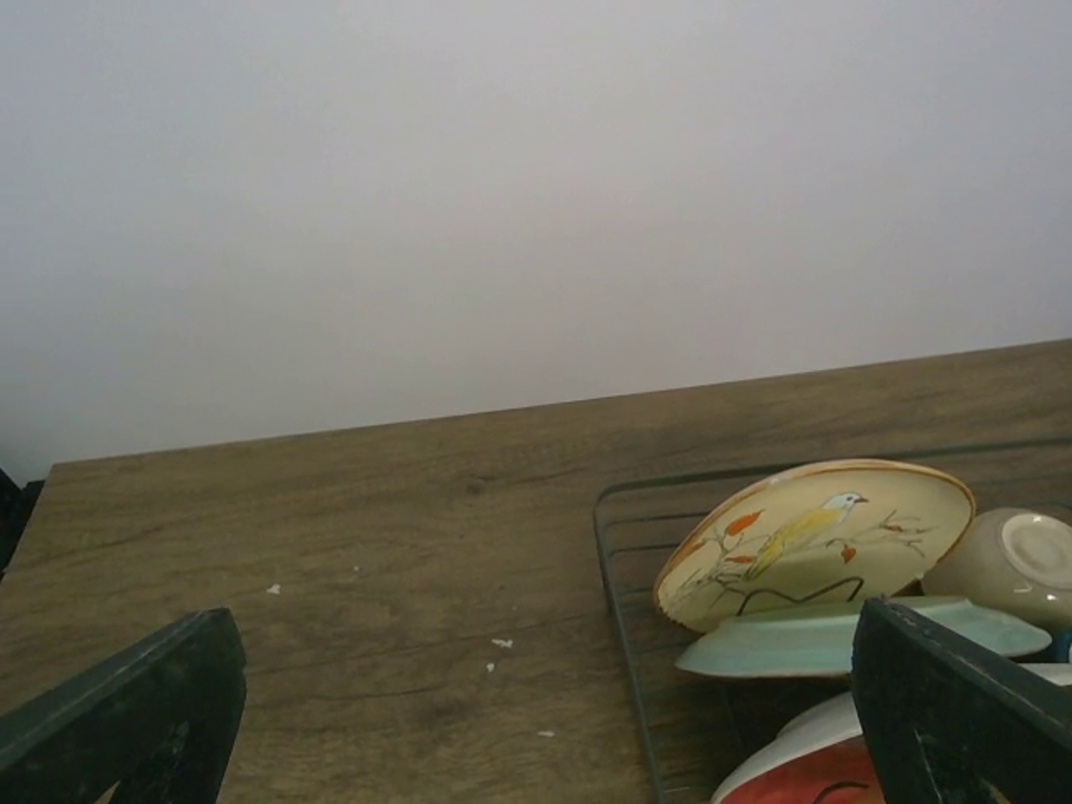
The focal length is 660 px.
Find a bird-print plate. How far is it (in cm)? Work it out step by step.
Pixel: (834, 531)
Edge pixels: (664, 567), (974, 504)
Size in the image = √((974 - 664)² + (567 - 504)²) = 316 px
Real size ≈ 18.9 cm
Depth = focal length × real size / size in the image = 660 × 18.9 / 316 = 39.5 cm
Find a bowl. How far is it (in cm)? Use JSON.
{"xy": [1010, 565], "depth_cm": 43.6}
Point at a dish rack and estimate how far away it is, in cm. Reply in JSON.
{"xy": [700, 724], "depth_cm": 44.1}
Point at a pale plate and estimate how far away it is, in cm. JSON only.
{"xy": [806, 640], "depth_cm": 32.6}
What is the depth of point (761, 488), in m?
0.353
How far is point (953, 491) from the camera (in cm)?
38.0
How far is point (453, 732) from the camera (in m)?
0.436
